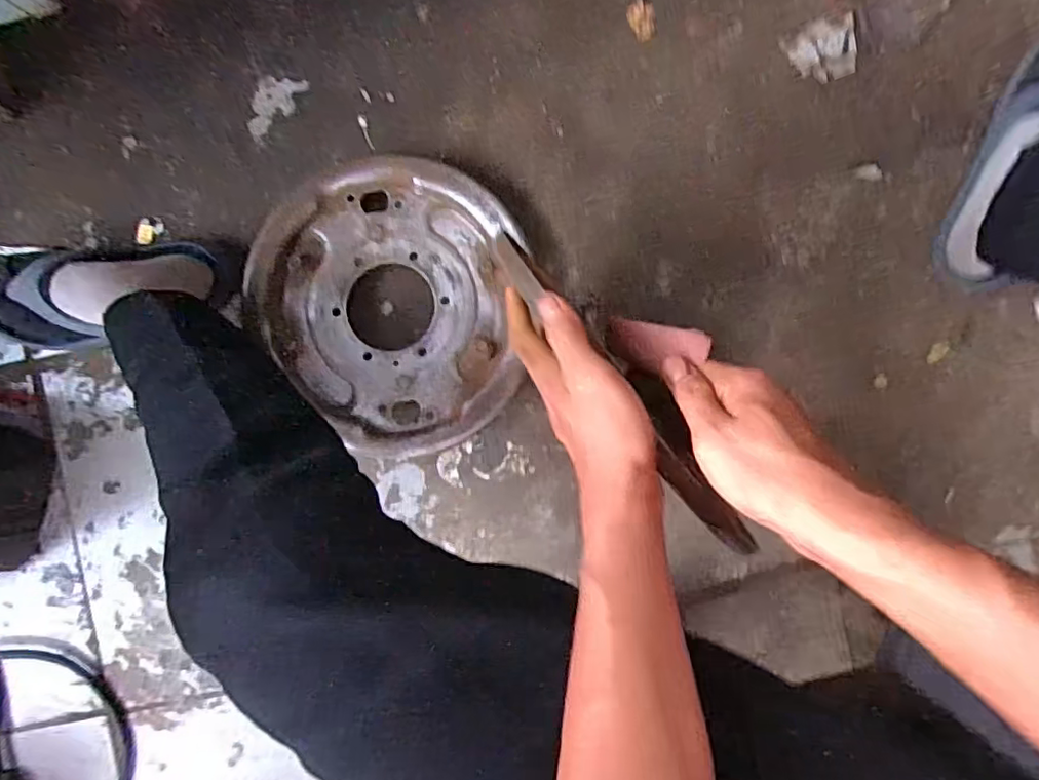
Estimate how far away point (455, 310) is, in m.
0.636
